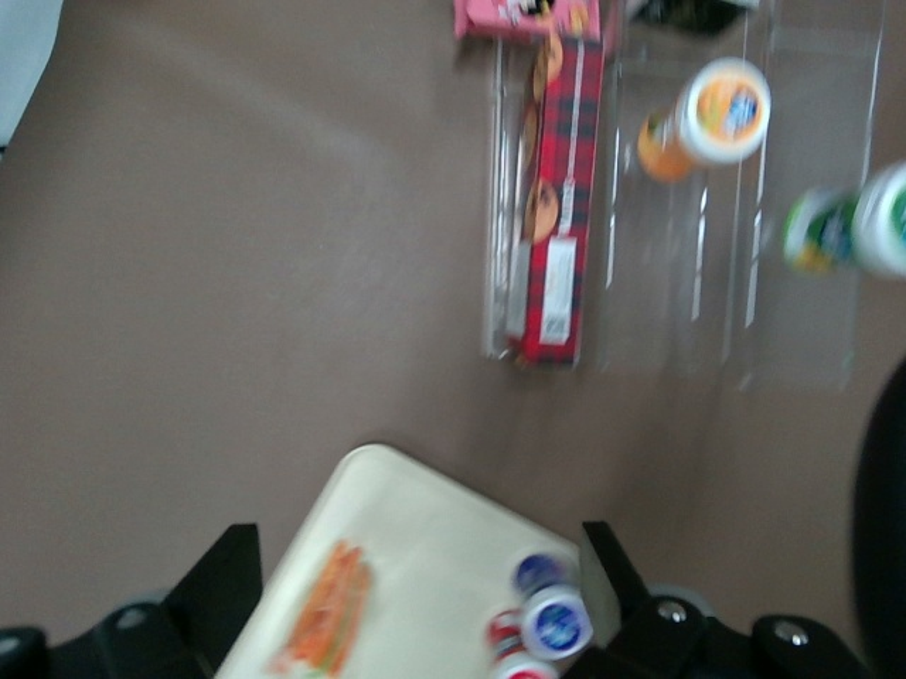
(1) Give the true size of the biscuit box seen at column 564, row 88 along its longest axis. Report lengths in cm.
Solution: 23.2 centimetres
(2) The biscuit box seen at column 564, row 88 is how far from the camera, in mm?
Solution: 383 millimetres
